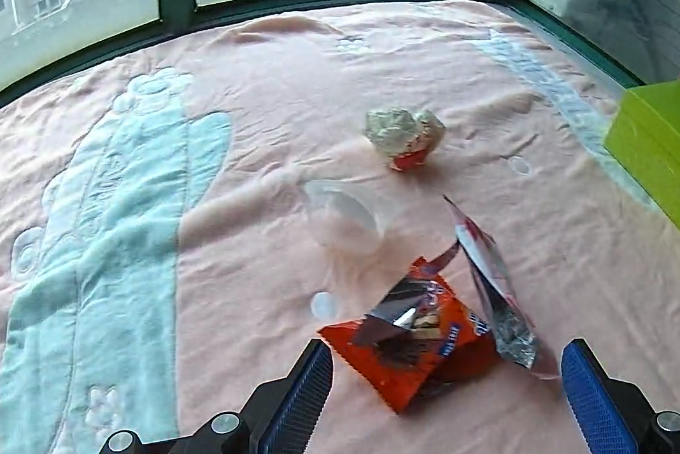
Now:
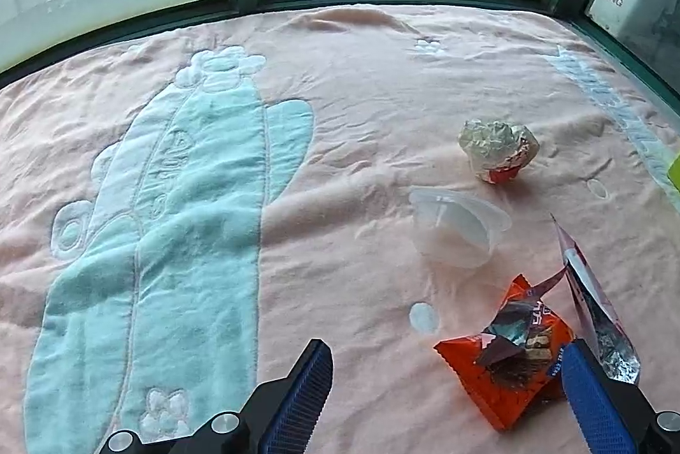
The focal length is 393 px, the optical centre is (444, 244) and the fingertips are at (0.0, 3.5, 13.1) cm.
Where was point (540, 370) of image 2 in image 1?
[429, 350]
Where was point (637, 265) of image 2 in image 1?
[561, 238]
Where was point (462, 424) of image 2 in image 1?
[361, 408]
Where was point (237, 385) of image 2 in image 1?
[159, 378]
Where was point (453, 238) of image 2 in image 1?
[348, 227]
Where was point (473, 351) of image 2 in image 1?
[351, 333]
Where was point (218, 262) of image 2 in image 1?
[143, 269]
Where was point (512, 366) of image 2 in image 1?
[400, 348]
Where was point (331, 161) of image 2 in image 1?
[244, 166]
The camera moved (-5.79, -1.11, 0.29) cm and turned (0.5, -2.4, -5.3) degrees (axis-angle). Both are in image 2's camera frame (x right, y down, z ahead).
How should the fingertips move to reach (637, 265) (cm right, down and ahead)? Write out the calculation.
Same point in image 1: (561, 238)
Lens distortion: too large to triangulate
Depth ≈ 32.3 cm
Right of the camera ≈ 17.4 cm
Down from the camera ≈ 1.9 cm
From the fingertips = (right, down, depth) - fingertips = (17.4, 1.9, 32.3) - (0.0, 3.5, 13.1) = (17.4, -1.6, 19.2) cm
Would closing now pinch that exact spot? no
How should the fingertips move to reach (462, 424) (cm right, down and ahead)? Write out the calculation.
Same point in image 1: (361, 408)
Lens distortion: too large to triangulate
Depth ≈ 20.8 cm
Right of the camera ≈ 1.1 cm
Down from the camera ≈ 10.3 cm
From the fingertips = (right, down, depth) - fingertips = (1.1, 10.3, 20.8) - (0.0, 3.5, 13.1) = (1.1, 6.8, 7.7) cm
Would closing now pinch that exact spot? no
